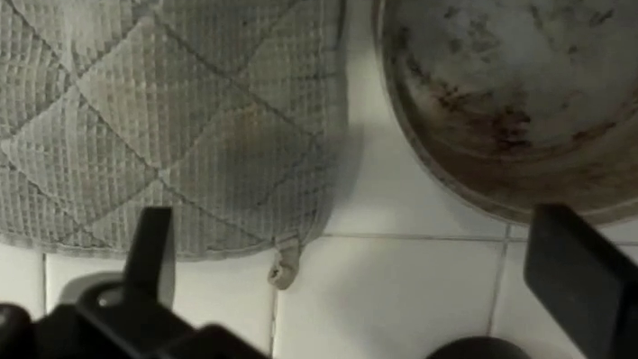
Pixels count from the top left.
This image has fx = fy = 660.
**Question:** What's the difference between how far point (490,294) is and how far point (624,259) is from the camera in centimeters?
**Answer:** 20.8 centimetres.

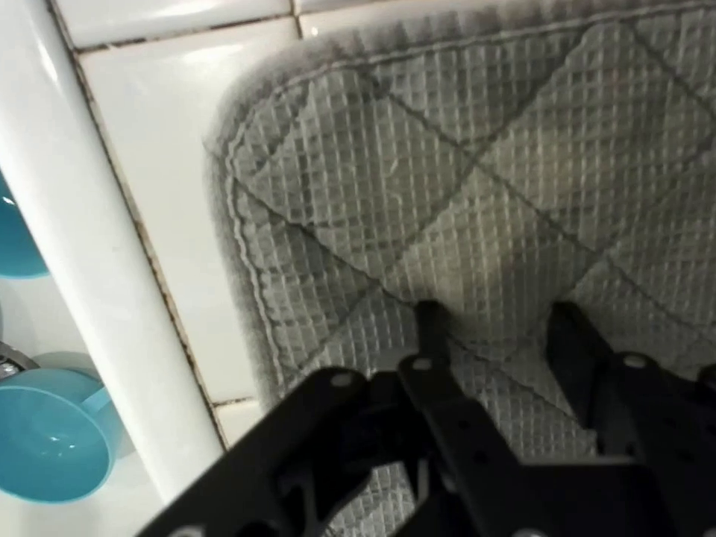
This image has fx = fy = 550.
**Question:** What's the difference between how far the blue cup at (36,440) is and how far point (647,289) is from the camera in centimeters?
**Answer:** 26.5 centimetres.

